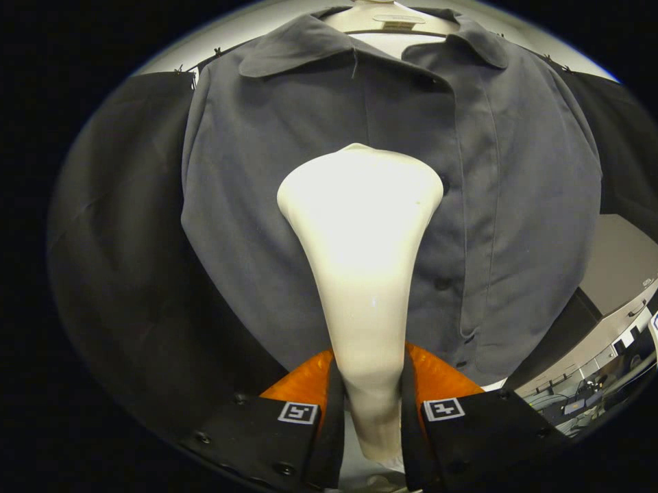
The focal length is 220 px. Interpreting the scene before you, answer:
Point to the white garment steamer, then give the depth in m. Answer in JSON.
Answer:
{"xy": [359, 246], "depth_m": 0.111}

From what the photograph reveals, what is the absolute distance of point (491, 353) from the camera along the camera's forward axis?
8.61 inches

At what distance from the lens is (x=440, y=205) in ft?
0.498

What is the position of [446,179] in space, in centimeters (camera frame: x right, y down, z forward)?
(8.7, -6.0, 14.4)

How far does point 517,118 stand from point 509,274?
183mm

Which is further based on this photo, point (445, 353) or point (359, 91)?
point (445, 353)

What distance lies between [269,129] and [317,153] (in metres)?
0.052

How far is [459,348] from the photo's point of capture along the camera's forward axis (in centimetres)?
21.3

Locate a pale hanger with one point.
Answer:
(399,24)

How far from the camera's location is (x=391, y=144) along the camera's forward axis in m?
0.141

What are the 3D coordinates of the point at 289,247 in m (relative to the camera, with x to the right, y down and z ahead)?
(-0.034, 0.001, 0.186)

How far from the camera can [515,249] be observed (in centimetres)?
15.7

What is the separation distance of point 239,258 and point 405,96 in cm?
21.5

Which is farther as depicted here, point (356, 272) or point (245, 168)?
point (245, 168)

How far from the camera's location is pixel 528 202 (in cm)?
13.7

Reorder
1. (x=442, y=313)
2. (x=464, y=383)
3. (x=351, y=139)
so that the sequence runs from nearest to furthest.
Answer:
(x=464, y=383)
(x=351, y=139)
(x=442, y=313)

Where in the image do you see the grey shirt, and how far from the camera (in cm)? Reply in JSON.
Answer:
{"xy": [256, 205], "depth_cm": 17.8}

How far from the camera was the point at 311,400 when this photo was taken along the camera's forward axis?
7.5 centimetres

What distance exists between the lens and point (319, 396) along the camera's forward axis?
0.079m

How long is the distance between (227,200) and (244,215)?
24mm
